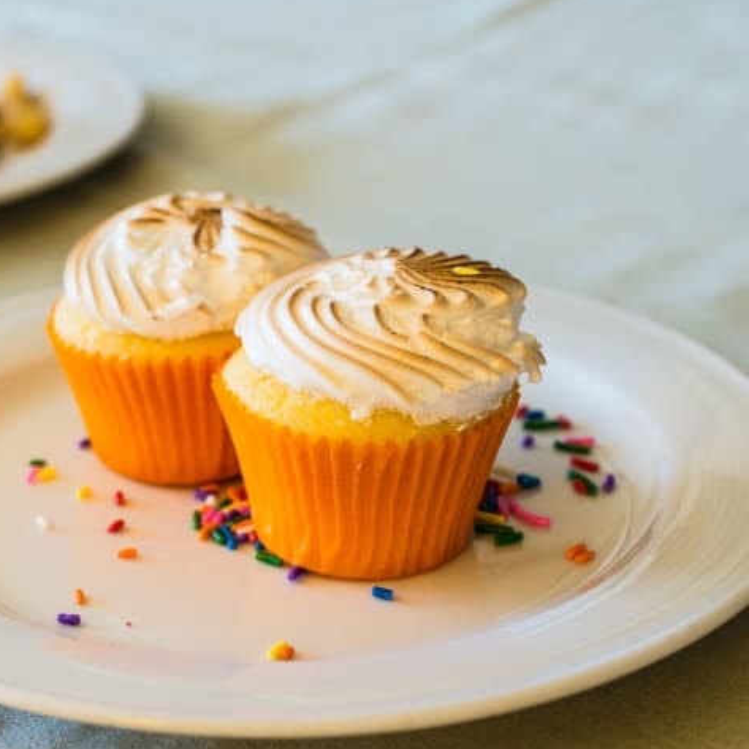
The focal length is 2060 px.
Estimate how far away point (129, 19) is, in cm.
90.5
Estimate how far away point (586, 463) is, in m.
0.496
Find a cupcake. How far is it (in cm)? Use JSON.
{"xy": [376, 407], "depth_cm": 44.4}
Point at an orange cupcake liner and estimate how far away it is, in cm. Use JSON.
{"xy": [363, 491], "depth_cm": 45.7}
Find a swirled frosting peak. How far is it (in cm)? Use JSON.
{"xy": [395, 334], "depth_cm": 44.3}
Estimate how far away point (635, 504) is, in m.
0.477
